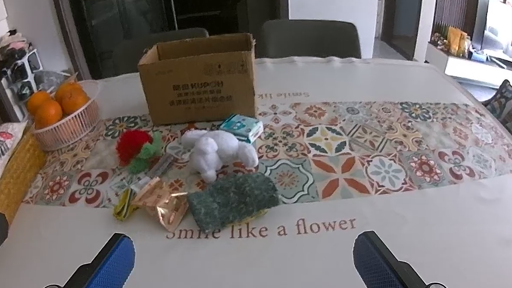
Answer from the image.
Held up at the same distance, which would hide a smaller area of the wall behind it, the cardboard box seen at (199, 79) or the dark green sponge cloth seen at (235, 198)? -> The dark green sponge cloth
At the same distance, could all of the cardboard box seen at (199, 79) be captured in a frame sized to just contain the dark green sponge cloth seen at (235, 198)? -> No
